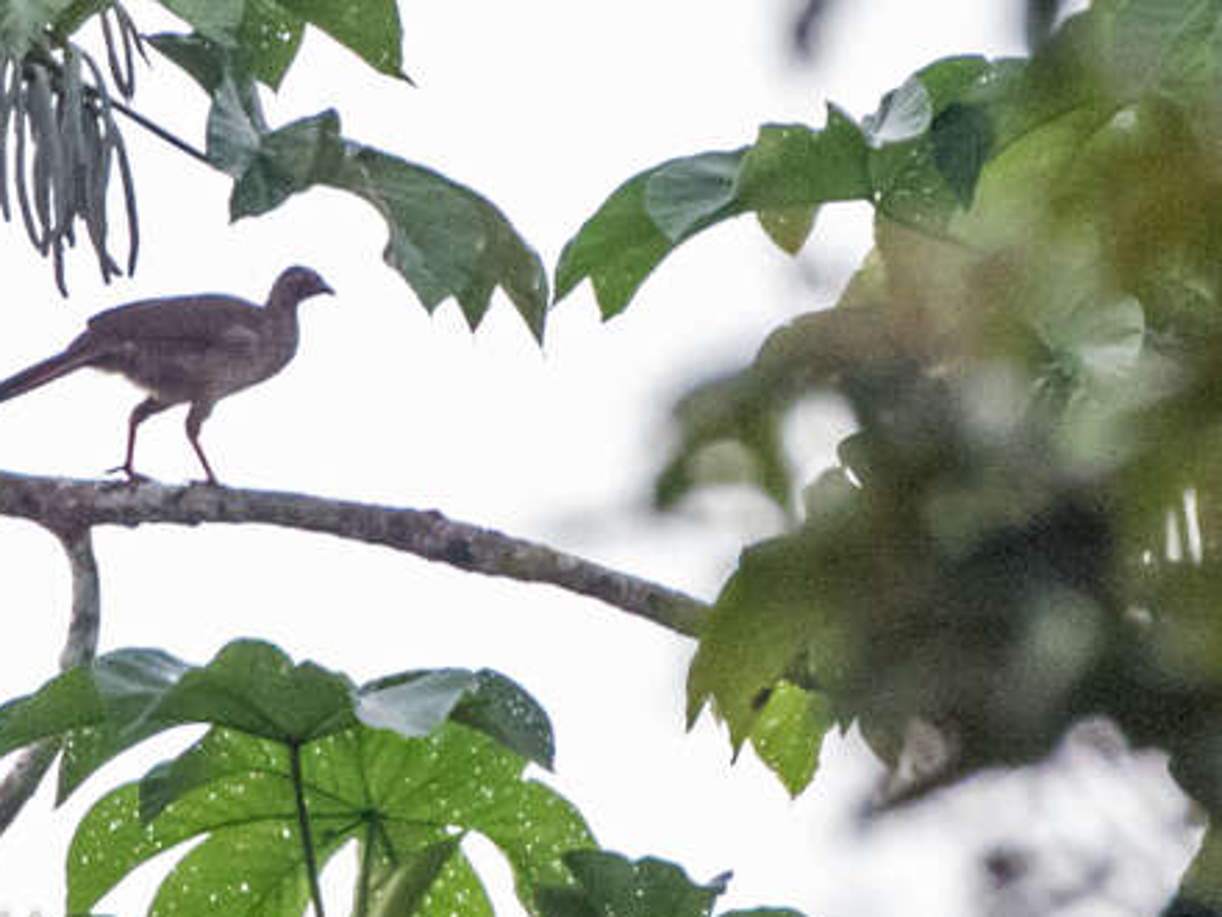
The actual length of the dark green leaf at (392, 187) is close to 0.47 m.
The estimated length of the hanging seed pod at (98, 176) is 0.23 m.
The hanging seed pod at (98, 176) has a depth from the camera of 3.50 m.
